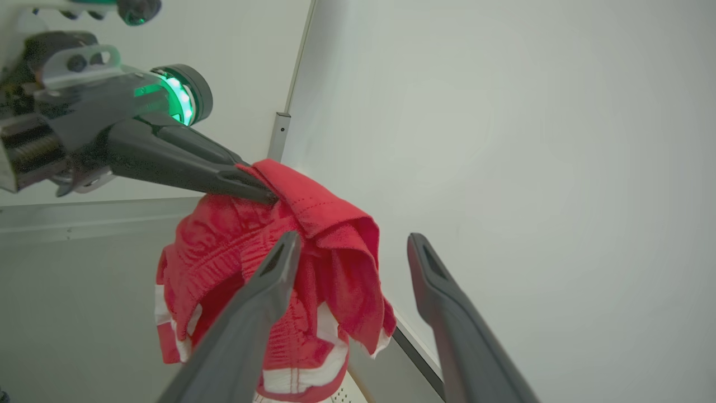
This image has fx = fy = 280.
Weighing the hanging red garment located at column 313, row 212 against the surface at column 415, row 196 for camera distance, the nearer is the hanging red garment located at column 313, row 212.
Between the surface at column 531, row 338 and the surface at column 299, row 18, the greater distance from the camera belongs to the surface at column 299, row 18.
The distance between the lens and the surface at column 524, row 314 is 16 inches.
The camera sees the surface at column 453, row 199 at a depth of 18 inches.
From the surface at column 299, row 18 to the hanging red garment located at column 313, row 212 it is 25 inches.
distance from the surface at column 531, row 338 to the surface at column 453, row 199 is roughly 10 inches
